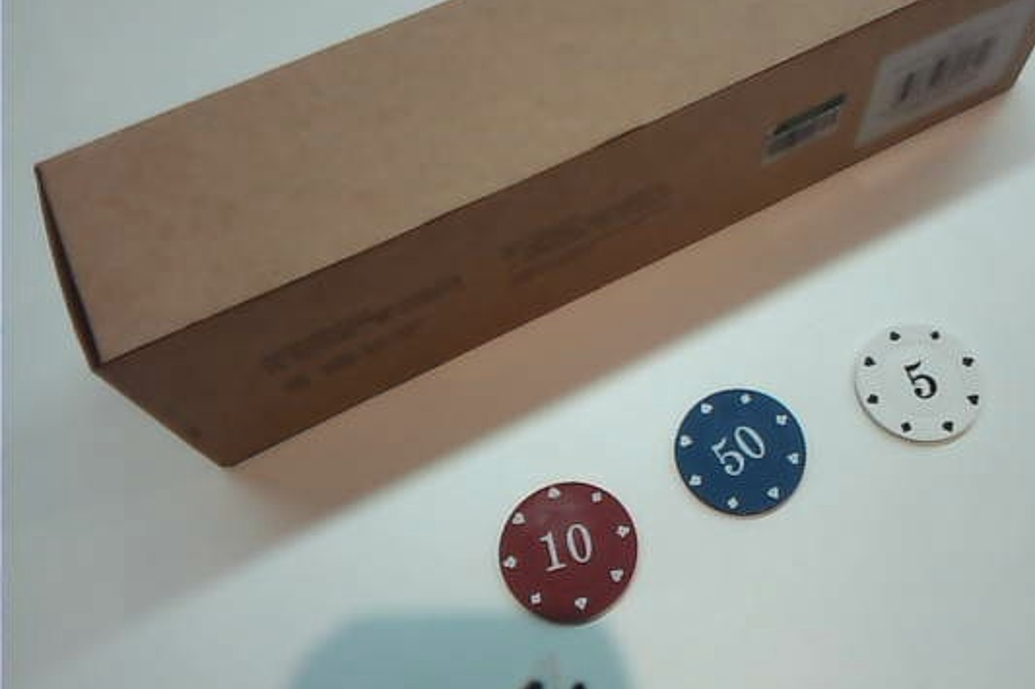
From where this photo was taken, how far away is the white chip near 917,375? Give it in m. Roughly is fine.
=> The white chip near 917,375 sits about 0.27 metres away.
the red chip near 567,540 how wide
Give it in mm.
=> Around 38 millimetres across.
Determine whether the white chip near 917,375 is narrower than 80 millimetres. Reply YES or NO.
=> YES
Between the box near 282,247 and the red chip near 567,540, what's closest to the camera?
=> The nearer one is the box.
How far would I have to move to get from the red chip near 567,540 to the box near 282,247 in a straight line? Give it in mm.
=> The distance is about 108 millimetres.
